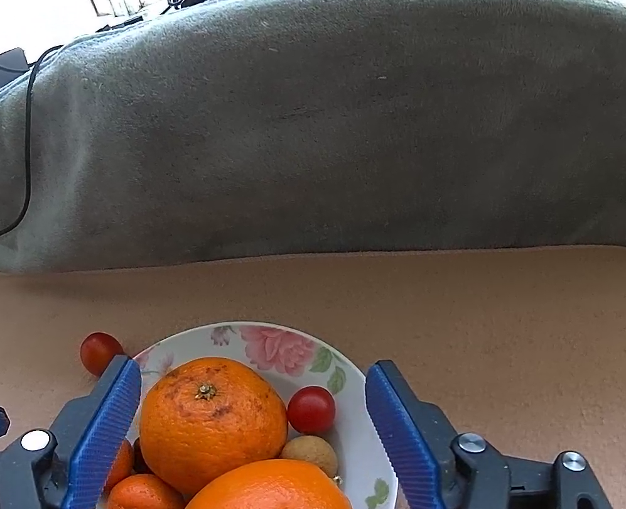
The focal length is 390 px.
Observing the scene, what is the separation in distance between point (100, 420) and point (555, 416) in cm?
22.0

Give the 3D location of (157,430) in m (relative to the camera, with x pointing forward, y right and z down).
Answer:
(0.151, -0.067, 0.080)

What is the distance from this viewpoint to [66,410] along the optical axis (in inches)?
2.95

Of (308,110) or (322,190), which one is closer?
(308,110)

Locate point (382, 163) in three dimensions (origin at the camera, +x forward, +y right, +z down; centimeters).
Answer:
(21.5, 4.1, -5.1)

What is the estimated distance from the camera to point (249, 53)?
173 millimetres

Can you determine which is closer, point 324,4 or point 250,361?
point 324,4

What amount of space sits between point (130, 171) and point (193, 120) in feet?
0.181

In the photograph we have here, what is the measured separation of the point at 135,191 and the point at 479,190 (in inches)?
8.50

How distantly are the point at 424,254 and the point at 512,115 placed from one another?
4.51 inches

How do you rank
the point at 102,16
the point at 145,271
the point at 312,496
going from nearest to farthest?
the point at 312,496 < the point at 145,271 < the point at 102,16

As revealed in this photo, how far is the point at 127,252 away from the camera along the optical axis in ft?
0.874

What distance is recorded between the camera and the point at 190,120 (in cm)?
19.7

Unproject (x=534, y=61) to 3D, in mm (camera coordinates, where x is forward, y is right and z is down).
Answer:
(159, 119, -98)

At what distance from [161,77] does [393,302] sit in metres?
0.193

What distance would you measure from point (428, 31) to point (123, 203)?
0.690 ft

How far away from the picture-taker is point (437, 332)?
0.225 m

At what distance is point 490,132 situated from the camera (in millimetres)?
192

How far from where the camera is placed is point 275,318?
25.0 cm

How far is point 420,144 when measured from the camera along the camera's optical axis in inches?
8.02

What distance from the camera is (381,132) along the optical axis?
0.201 meters

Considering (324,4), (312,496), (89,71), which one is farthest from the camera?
(89,71)

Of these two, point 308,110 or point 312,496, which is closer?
point 312,496
